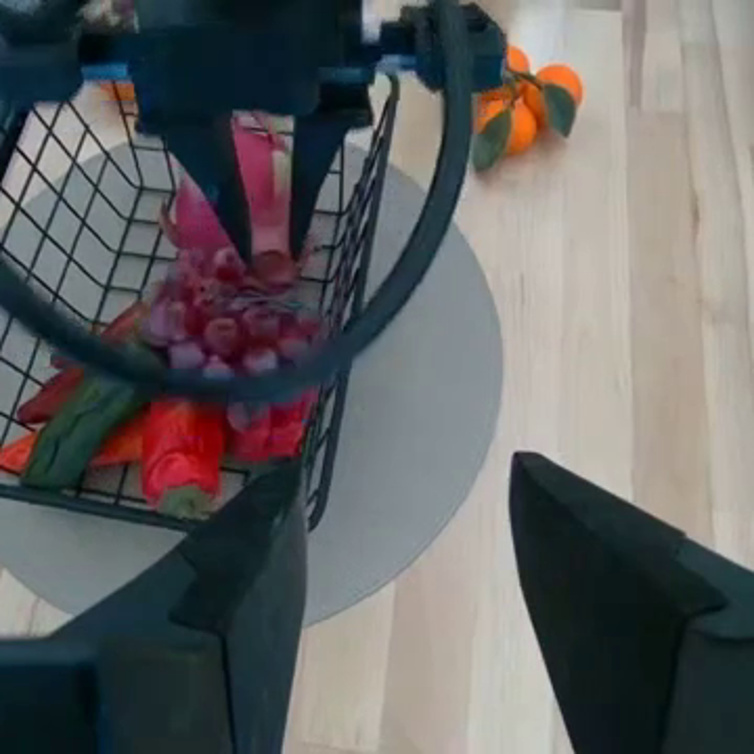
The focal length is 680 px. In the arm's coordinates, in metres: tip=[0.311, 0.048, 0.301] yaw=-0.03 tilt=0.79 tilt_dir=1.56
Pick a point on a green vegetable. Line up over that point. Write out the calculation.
Green vegetable: pixel (105, 405)
Spot straight below the gripper: (363, 632)
Gap right in the image ≈ -0.141 m
Gap up in the image ≈ 0.112 m
Image right, in the arm's axes = (cos(yaw), sin(yaw)) = (cos(-0.03), sin(-0.03)) = (1.000, -0.030)
Image up, in the arm's axes = (-sin(yaw), cos(yaw)) = (0.030, 1.000)
Move = gap right · image right + gap up · image up = -0.141 · (1.000, -0.030) + 0.112 · (0.030, 1.000) = (-0.138, 0.116) m
New position = tip + move = (0.311, 0.048) + (-0.138, 0.116) = (0.173, 0.164) m
Distance to move = √((-0.138)² + 0.116²) = 0.180 m
Already lined up (within 0.02 m)? 0.180 ≥ 0.02, so no
